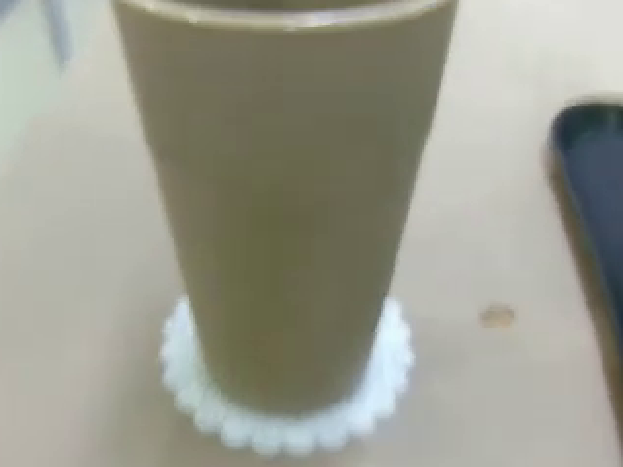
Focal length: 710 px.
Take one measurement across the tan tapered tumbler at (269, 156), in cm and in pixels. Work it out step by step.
Actual size ≈ 7.2 cm
Endpoints: (159, 184), (432, 117)
Apparent size = √((432 - 159)² + (184 - 117)²) = 281 px
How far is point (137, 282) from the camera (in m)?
0.31
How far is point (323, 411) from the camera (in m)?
0.26
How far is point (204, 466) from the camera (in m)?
0.25
